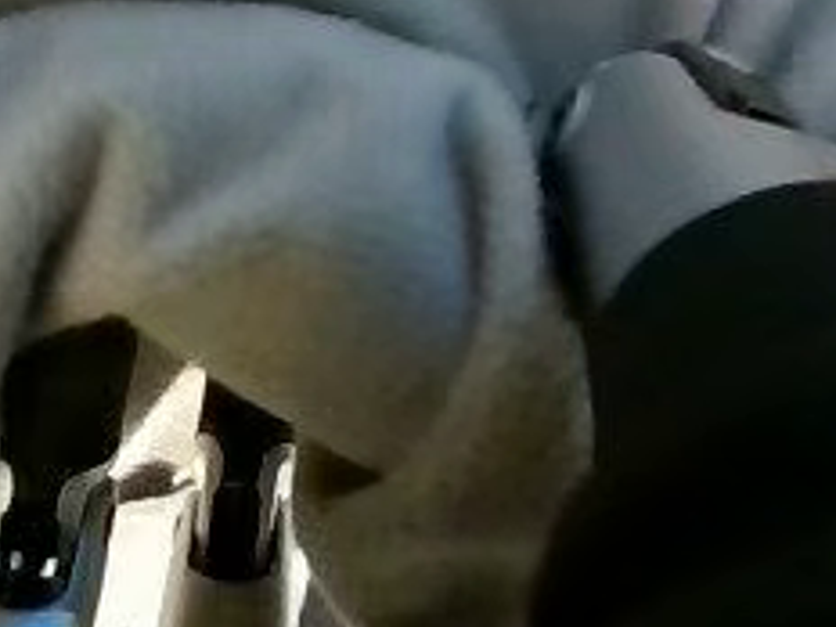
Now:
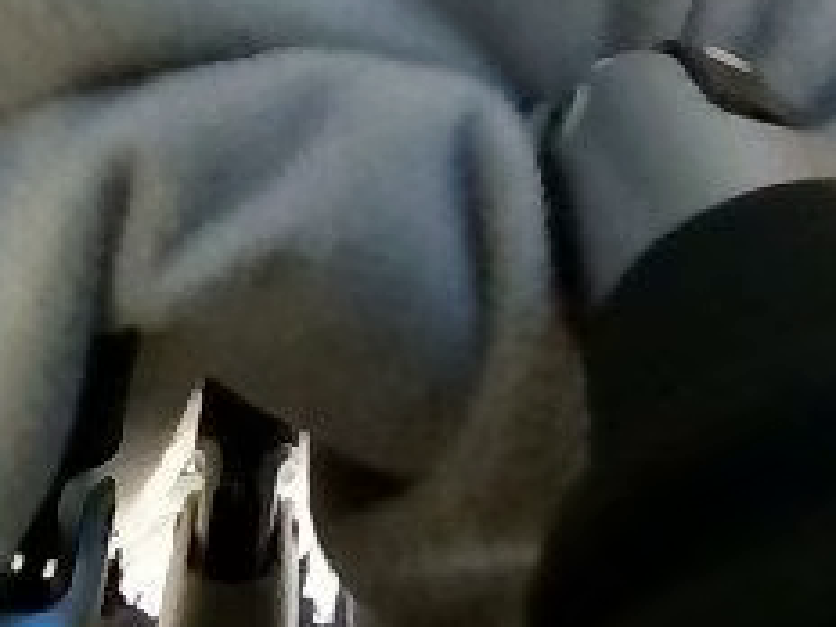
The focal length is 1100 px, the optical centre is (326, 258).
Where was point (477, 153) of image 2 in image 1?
moved
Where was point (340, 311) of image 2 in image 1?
moved
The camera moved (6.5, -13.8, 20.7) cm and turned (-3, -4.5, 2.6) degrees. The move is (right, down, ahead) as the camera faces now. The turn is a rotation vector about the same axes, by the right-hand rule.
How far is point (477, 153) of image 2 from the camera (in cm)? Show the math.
Same point in image 1: it moved, so can't triangulate
Depth ≈ 8.3 cm
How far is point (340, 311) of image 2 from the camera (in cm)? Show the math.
Same point in image 1: it moved, so can't triangulate
Depth ≈ 8.1 cm
